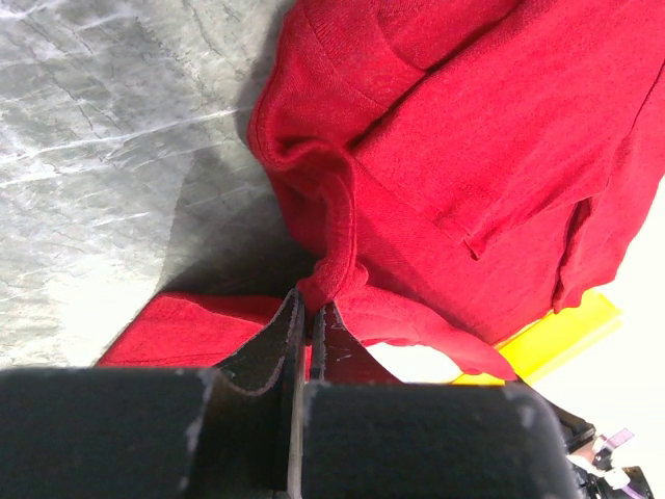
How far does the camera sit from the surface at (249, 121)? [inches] 5.7 inches
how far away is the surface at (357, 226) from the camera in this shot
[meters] 0.222 meters
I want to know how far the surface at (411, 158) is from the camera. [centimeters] 19.2 centimeters
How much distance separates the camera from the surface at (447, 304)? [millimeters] 390 millimeters
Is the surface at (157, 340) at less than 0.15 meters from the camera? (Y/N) N
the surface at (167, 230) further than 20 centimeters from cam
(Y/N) N
